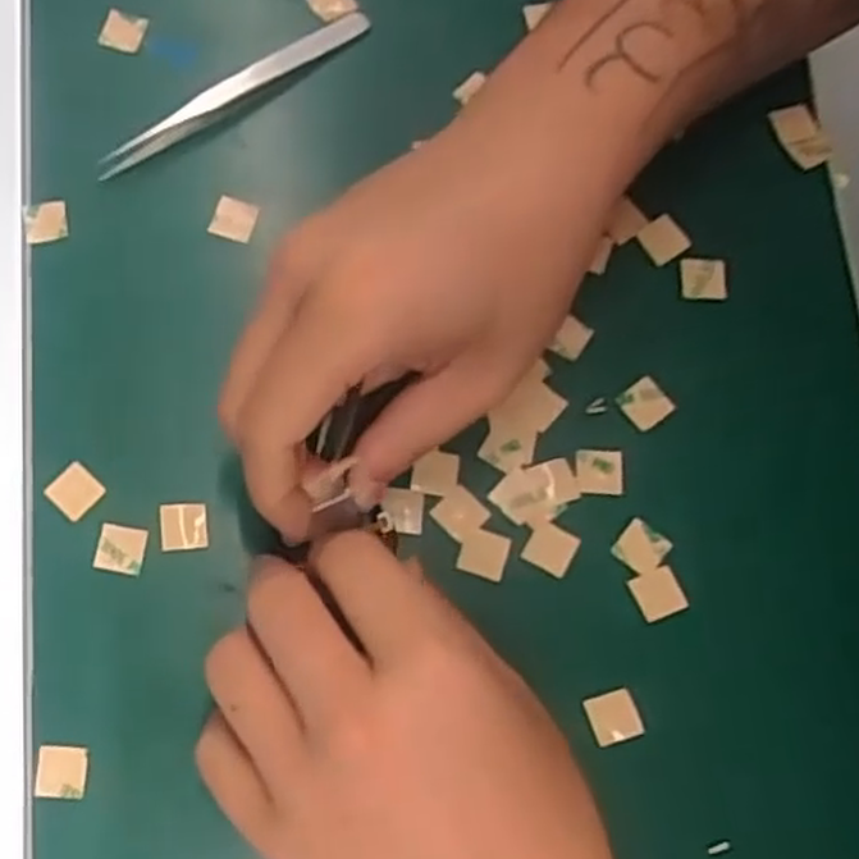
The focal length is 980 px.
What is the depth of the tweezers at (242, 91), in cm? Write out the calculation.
Edge pixels: (98, 172), (366, 16)
Physical size across the view ≈ 11.5 cm
Size in pixels = sqrt((366 - 98)^2 + (172 - 16)^2) = 310 px
Distance from the camera = focal length * physical size / size in pixels = 980 * 11.5 / 310 = 36.4 cm
